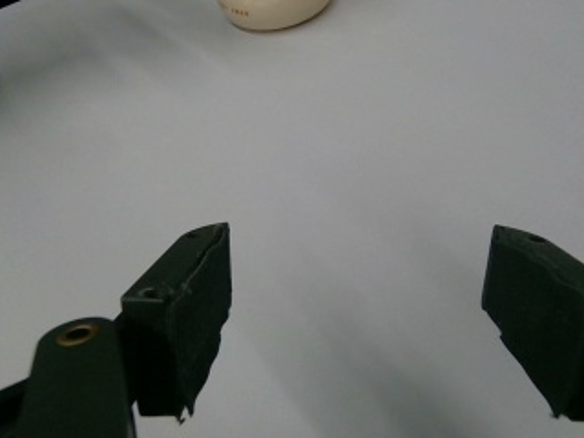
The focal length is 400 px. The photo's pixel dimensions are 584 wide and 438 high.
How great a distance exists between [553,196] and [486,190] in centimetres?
3.1

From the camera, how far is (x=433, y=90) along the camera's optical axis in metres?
0.249

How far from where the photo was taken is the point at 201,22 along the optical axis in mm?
365

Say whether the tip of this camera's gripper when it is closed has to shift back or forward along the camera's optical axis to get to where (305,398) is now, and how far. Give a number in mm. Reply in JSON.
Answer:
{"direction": "forward", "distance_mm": 47}

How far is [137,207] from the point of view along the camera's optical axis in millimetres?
243

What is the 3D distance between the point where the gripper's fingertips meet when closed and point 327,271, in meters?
0.080

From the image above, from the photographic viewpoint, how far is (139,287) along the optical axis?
0.074m

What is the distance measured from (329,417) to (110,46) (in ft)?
1.210

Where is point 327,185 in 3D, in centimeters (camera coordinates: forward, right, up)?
(22.1, 2.0, 1.9)

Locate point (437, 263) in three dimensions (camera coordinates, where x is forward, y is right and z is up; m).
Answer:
(0.179, 0.067, -0.021)

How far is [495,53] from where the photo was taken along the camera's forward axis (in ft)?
0.847

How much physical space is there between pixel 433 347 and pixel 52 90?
360 millimetres

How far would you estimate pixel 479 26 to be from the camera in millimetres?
280

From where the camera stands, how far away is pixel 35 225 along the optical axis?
254 mm

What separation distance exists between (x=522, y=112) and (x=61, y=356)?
0.248 meters

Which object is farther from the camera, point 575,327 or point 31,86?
point 31,86

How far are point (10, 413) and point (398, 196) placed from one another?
179mm

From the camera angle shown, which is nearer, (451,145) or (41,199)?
(451,145)

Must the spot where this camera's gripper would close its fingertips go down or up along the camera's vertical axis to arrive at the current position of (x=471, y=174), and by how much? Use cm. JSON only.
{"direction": "up", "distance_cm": 3.0}

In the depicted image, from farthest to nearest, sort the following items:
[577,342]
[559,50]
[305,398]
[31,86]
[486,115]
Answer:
[31,86]
[559,50]
[486,115]
[305,398]
[577,342]

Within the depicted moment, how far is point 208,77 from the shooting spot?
1.017ft

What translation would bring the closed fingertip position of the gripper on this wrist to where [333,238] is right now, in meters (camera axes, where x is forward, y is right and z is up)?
(0.089, 0.005, -0.003)

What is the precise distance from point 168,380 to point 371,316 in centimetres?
11.6

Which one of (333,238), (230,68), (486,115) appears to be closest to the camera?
(333,238)

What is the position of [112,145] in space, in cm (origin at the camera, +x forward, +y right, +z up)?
(28.5, -12.5, 5.2)

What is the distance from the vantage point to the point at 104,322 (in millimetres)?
72
